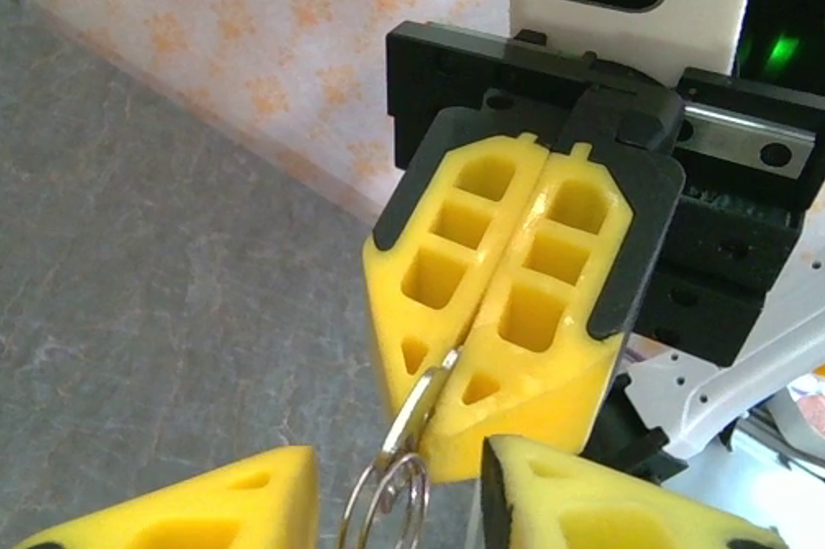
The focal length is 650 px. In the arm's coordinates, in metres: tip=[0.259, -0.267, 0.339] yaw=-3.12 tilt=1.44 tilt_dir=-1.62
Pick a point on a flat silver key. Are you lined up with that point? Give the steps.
Flat silver key: at (435, 394)
Spot straight below the gripper: (390, 486)
Error right in the image ≈ 0.004 m
Error up in the image ≈ 0.016 m
Image right, in the arm's axes = (cos(yaw), sin(yaw)) = (cos(-3.12), sin(-3.12)) = (-1.000, -0.022)
Image up, in the arm's axes = (-sin(yaw), cos(yaw)) = (0.022, -1.000)
Move = error right × image right + error up × image up = 0.004 × (-1.000, -0.022) + 0.016 × (0.022, -1.000) = (-0.004, -0.016) m
Target = tip + move = (0.259, -0.267) + (-0.004, -0.016) = (0.255, -0.283) m
Distance to move = √((-0.004)² + (-0.016)²) = 0.016 m
Lined up (within 0.02 m)? 0.016 < 0.02, so yes
